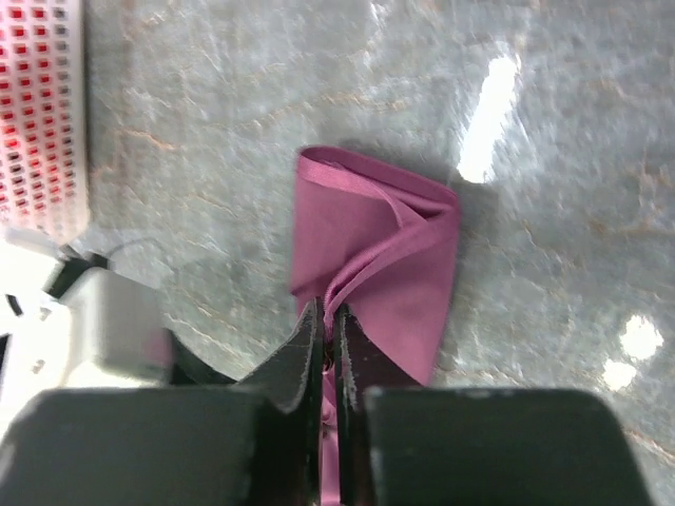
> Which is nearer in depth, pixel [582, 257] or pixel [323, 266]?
pixel [582, 257]
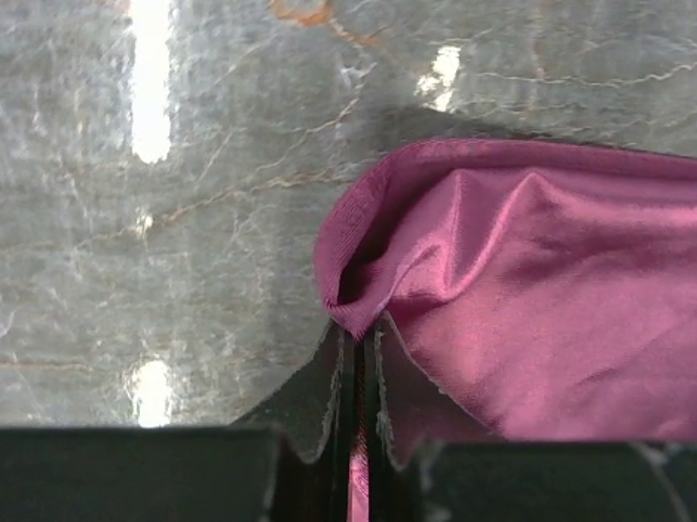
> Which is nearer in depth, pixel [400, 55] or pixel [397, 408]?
pixel [397, 408]
